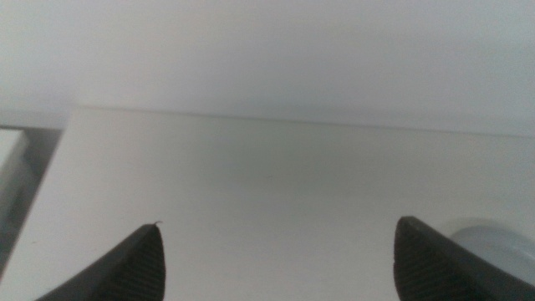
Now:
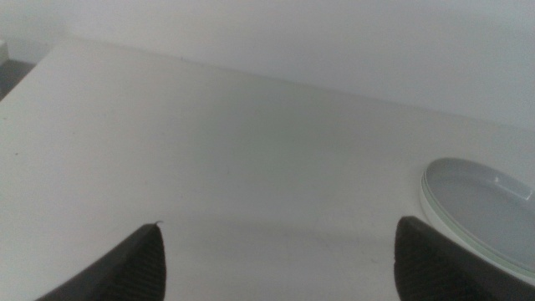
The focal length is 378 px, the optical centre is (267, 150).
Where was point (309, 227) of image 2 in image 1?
out of view
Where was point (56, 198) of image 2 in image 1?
out of view
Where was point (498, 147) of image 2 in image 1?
[523, 185]
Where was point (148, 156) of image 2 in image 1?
hidden
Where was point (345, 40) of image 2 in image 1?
[354, 91]
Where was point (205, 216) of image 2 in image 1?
out of view
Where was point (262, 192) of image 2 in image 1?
out of view
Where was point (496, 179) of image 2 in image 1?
[512, 244]
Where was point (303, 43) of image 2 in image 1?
[310, 97]
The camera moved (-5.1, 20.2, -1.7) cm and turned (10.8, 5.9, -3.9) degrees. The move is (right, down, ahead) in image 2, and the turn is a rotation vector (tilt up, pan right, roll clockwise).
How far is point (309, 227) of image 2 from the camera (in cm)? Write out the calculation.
Match in image 1: out of view, so can't triangulate
Depth by eye ~ 36.7 cm
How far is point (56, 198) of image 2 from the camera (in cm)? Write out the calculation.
Match in image 1: out of view, so can't triangulate
Depth by eye ~ 32.3 cm
